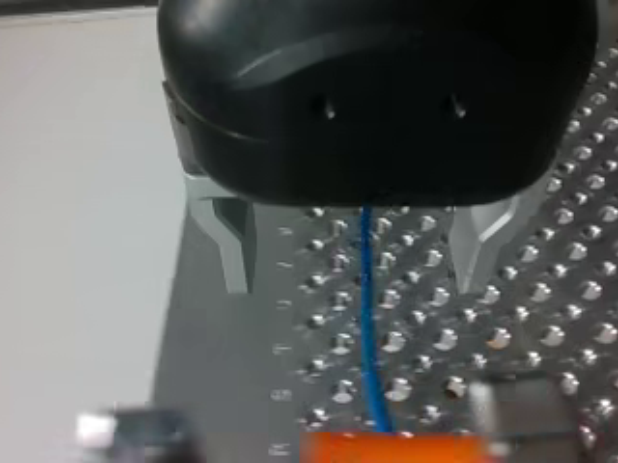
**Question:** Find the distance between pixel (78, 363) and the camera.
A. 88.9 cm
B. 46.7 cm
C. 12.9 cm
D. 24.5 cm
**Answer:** D.

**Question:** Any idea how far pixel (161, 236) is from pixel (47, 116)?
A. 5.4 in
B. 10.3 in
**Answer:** A.

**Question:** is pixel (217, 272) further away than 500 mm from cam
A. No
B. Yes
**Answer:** A.

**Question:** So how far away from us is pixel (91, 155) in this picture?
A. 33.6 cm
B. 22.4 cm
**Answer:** A.

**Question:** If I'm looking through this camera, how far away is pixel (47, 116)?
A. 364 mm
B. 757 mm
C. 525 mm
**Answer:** A.

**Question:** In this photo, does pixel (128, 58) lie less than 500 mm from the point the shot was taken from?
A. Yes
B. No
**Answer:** A.

